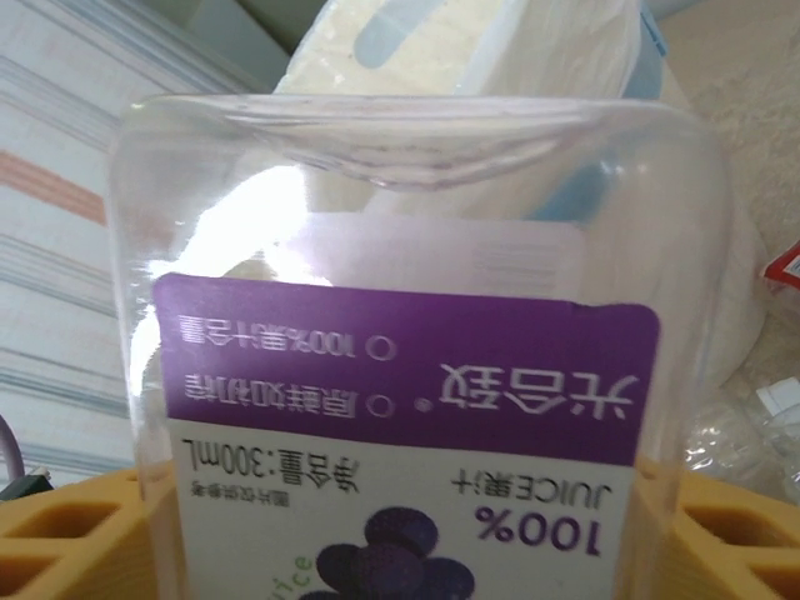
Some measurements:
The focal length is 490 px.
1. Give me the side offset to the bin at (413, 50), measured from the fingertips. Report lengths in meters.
right 0.007 metres
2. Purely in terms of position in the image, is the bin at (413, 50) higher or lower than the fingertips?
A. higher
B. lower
A
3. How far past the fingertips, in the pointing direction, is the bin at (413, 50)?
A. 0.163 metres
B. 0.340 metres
B
